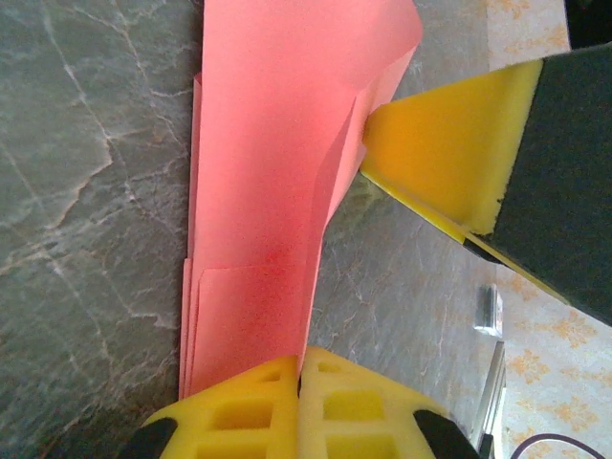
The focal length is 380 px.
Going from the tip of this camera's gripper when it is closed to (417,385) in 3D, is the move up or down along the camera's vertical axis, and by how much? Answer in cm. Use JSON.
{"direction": "down", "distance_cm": 6.0}

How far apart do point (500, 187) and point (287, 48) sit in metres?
0.075

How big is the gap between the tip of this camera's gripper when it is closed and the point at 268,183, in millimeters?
51

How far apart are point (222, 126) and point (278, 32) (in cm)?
3.9

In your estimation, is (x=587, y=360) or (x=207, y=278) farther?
(x=587, y=360)

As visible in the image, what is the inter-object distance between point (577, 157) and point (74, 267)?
92 millimetres

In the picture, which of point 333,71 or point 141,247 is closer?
point 141,247

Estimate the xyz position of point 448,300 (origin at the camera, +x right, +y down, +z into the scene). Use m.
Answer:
(0.118, 0.056, 0.300)

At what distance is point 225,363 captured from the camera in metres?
0.093

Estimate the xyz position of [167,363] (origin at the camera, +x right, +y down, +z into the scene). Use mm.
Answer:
(-29, 29, 81)

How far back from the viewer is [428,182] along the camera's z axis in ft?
0.269

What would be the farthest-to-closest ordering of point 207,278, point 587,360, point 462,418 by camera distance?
point 587,360 > point 462,418 > point 207,278

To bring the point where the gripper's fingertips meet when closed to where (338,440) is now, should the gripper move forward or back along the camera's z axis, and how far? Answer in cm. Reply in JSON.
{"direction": "back", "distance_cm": 3.6}

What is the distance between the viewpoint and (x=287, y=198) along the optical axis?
0.371 feet

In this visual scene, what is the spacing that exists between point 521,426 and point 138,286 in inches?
29.83

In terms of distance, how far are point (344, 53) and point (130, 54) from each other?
9.1 centimetres

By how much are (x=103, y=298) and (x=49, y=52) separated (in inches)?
1.70

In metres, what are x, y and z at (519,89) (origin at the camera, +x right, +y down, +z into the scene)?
(0.041, -0.026, 0.069)

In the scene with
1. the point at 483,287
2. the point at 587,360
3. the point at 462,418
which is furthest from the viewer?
the point at 587,360

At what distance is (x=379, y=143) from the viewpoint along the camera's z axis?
93 millimetres

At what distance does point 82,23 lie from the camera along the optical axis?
0.218 ft

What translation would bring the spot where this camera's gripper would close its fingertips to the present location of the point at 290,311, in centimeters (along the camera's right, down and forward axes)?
(-0.5, -1.1, 1.8)

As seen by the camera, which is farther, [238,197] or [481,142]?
[238,197]

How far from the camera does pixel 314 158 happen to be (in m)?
0.124

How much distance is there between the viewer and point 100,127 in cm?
6.9

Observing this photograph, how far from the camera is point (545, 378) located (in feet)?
1.952

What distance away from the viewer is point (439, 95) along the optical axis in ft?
0.267
